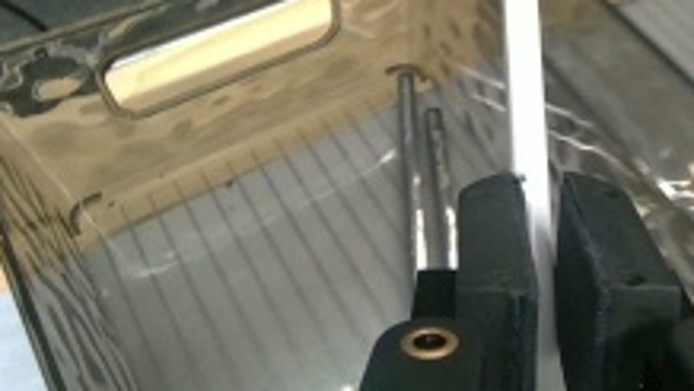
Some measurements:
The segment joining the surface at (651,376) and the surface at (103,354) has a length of 0.180m.
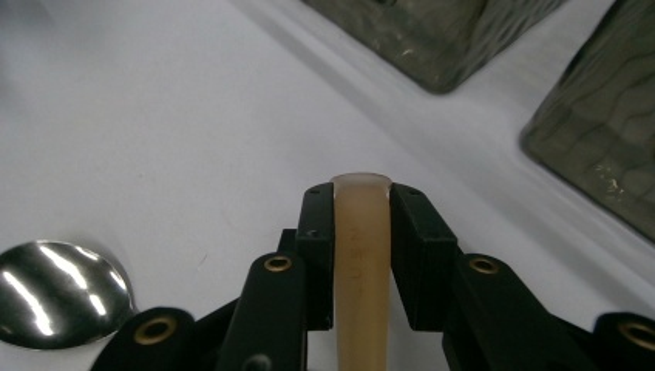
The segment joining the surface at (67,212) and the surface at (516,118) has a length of 0.207m.
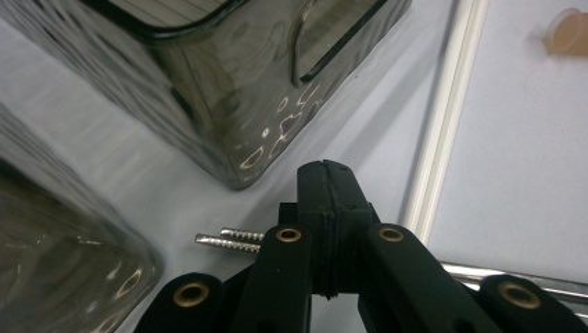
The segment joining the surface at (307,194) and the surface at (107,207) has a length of 0.087m.
